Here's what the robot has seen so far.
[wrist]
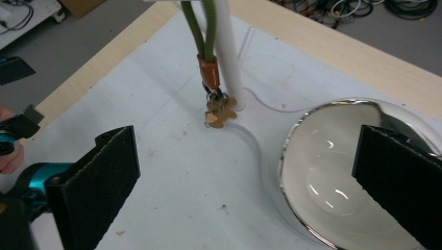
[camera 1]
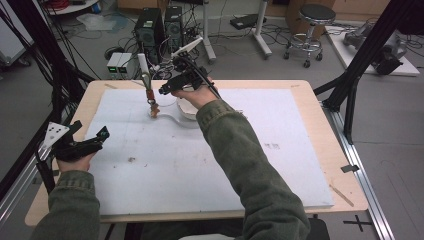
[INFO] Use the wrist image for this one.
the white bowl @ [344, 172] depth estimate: 25.5 centimeters
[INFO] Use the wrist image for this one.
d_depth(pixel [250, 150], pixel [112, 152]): 22.4 centimeters
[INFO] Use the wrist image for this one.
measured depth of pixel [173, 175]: 30.2 centimeters
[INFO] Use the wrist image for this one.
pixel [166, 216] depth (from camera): 28.3 centimeters
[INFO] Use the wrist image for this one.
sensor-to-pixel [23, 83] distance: 131.8 centimeters
